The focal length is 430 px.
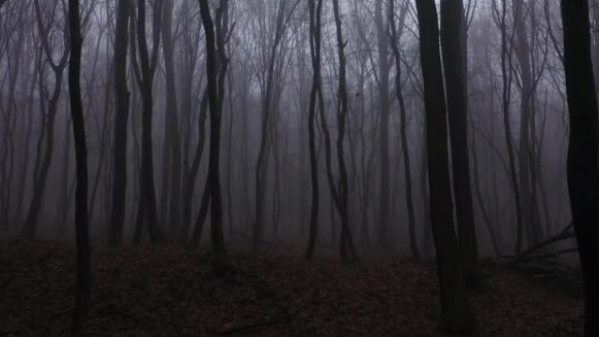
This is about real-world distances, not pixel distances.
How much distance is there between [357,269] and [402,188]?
1035 inches

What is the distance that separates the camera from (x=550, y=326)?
6.47 metres

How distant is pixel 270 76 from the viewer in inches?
574

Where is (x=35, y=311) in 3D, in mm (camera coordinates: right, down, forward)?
(-4083, 2217, 6585)

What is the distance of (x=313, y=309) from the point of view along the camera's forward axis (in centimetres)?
706

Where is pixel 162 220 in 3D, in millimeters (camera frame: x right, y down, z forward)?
(-5286, 1987, 16420)

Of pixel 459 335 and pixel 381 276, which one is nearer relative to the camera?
pixel 459 335

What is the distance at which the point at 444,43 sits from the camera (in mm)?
7988

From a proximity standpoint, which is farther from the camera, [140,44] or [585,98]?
[140,44]

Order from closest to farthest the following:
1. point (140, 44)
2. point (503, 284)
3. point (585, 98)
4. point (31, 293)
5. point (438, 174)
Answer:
1. point (585, 98)
2. point (438, 174)
3. point (31, 293)
4. point (503, 284)
5. point (140, 44)

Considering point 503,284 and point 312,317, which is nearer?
point 312,317

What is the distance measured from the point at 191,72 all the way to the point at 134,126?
5.69m

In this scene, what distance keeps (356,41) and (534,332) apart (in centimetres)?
1914

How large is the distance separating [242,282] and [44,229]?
15462mm

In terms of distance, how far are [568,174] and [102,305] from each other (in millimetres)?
6735

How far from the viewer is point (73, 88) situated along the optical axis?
18.5 feet

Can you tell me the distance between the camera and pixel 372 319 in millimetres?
6738

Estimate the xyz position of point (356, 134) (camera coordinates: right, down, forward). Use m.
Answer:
(3.16, -1.90, 23.81)

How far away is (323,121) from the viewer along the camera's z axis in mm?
12149

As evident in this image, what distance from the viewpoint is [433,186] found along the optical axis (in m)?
5.87

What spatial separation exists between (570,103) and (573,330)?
3.69 meters

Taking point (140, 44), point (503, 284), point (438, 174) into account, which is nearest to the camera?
point (438, 174)

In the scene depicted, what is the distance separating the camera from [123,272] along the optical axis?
25.4 feet
